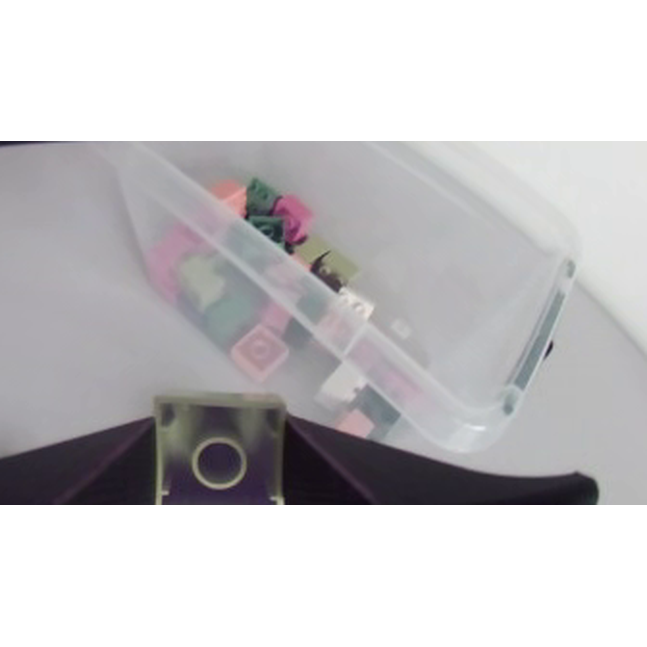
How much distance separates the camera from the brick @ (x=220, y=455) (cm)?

9.5 cm.

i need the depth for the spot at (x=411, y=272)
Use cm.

35.8 cm.

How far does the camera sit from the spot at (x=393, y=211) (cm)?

33.3 cm.

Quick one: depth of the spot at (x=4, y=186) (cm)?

38.4 cm.

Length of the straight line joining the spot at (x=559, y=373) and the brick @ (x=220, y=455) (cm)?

43.3 cm.

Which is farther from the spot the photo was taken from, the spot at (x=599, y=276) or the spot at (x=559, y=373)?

The spot at (x=599, y=276).

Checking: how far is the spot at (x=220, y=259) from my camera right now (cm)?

23.0 cm.

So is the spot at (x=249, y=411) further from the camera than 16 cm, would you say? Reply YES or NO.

NO.

